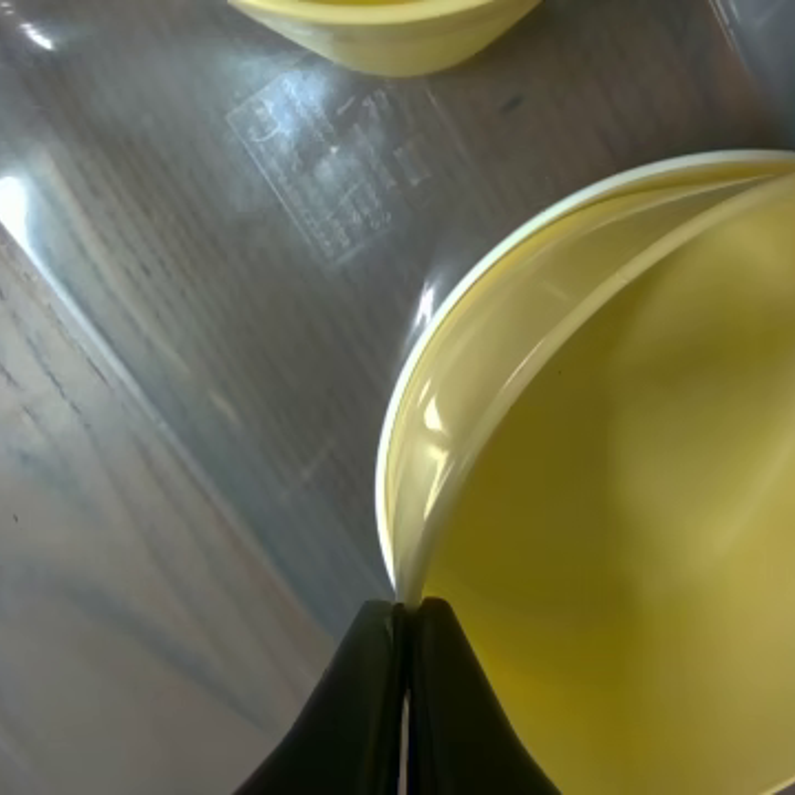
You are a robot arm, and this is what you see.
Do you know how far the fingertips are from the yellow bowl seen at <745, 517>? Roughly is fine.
Around 11 centimeters

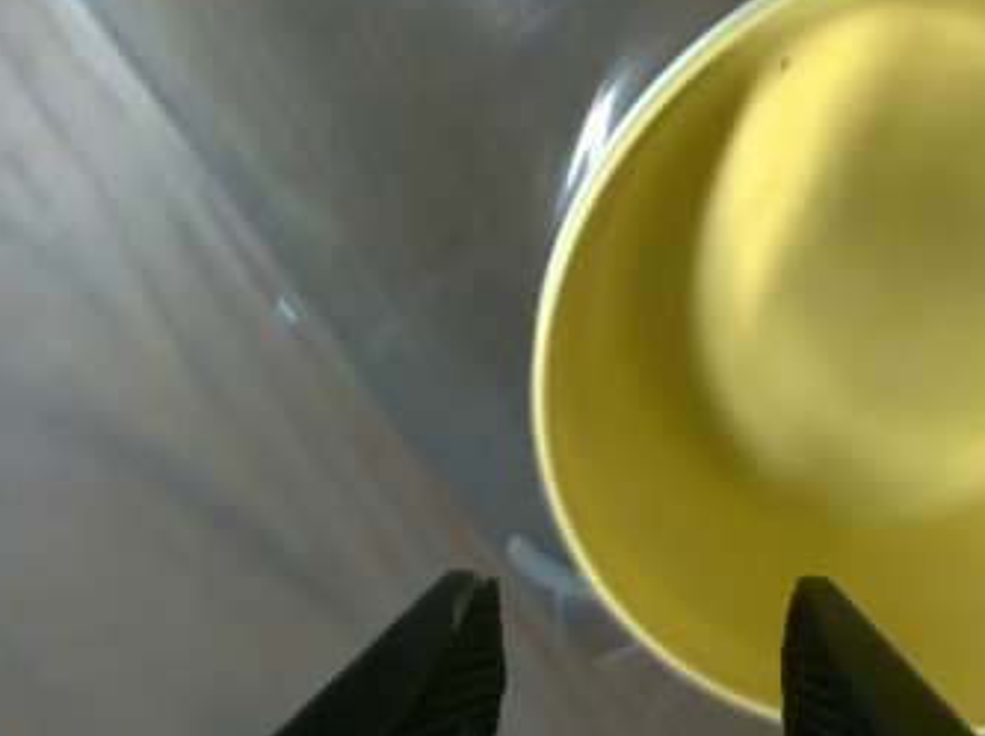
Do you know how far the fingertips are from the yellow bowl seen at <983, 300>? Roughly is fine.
Around 11 centimeters

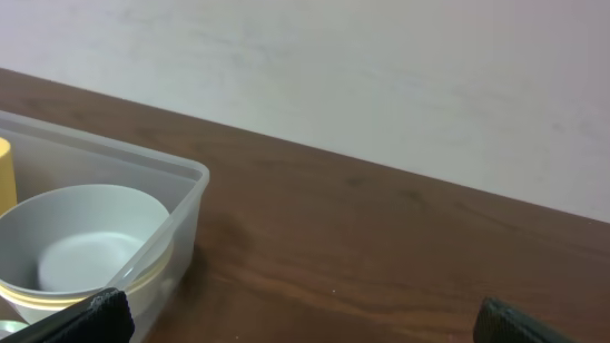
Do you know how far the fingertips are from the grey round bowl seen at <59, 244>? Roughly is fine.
Around 28 centimeters

